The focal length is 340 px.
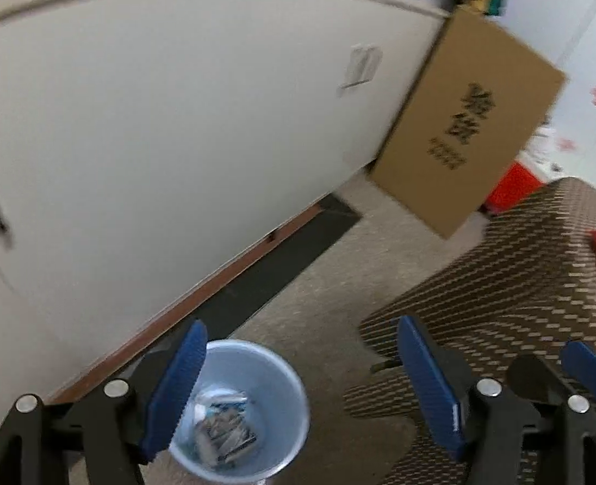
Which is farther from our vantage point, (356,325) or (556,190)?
(356,325)

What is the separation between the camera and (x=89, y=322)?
0.509m

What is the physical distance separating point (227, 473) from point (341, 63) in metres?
0.799

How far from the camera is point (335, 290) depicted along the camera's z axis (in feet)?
3.293

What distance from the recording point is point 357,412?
0.409m

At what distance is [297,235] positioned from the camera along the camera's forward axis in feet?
3.622

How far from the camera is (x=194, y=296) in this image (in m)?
0.825

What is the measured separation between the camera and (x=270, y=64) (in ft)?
1.521

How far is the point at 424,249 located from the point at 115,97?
3.885ft

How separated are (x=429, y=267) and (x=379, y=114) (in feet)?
1.916

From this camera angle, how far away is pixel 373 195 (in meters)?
1.350

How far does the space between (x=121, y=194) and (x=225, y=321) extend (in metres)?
0.528

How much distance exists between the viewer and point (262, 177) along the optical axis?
0.704 metres

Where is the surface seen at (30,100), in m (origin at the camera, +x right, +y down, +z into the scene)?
(-0.245, -0.127, 0.211)

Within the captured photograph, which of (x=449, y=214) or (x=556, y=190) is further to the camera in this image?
(x=449, y=214)

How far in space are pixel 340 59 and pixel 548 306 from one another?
0.587 metres

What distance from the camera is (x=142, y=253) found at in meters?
0.526

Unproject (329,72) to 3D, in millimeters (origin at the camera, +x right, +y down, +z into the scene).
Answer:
(63, -340, 610)

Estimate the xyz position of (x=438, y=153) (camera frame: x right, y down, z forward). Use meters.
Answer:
(0.528, -0.335, 1.156)

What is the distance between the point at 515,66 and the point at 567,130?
0.848 meters

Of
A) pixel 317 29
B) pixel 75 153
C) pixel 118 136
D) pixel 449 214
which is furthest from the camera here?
pixel 449 214

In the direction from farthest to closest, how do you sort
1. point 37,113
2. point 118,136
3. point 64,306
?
point 64,306 → point 118,136 → point 37,113

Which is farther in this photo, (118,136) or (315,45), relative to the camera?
(315,45)
